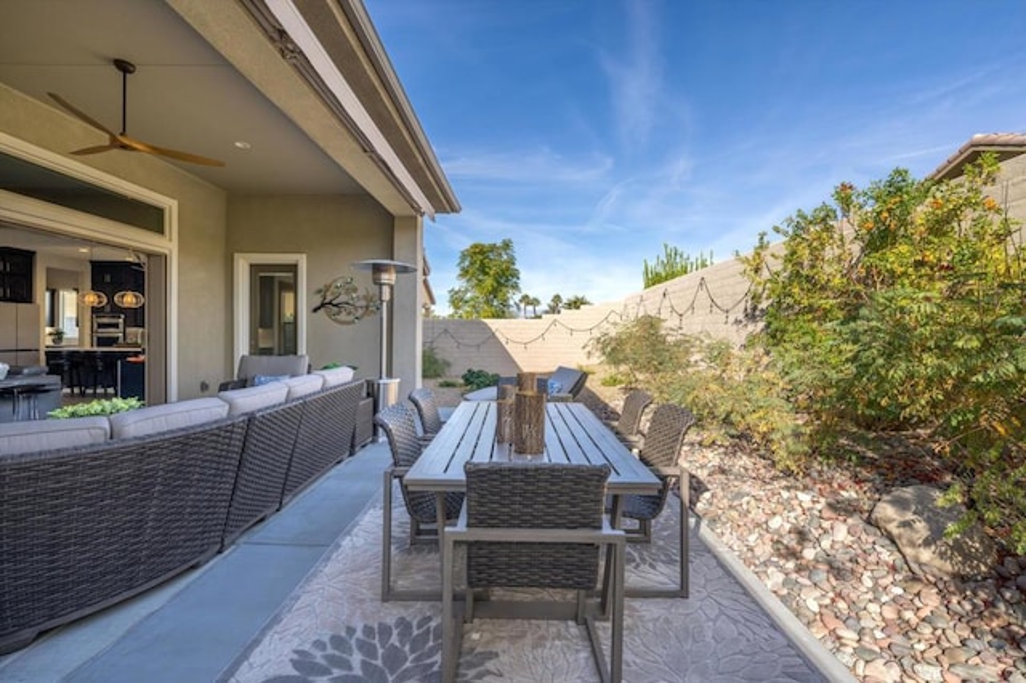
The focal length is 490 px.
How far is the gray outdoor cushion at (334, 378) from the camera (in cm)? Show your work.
Opposite edges: (313, 372), (355, 371)
Physical size ≈ 36.7 cm
Size in pixels = √((355 - 313)² + (372 - 371)²) = 42 px
Distance from the camera = focal length · physical size / size in pixels = 490 · 36.7 / 42 = 428.2 cm
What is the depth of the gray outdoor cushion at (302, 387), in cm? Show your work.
Opposite edges: (288, 389), (323, 381)
Physical size ≈ 26.4 cm
Size in pixels = √((323 - 288)² + (389 - 381)²) = 36 px
Distance from the camera = focal length · physical size / size in pixels = 490 · 26.4 / 36 = 359.3 cm
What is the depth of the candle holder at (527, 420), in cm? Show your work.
Opposite edges: (529, 393), (528, 456)
Physical size ≈ 28.2 cm
Size in pixels = √((529 - 528)² + (456 - 393)²) = 63 px
Distance from the camera = focal length · physical size / size in pixels = 490 · 28.2 / 63 = 219.3 cm
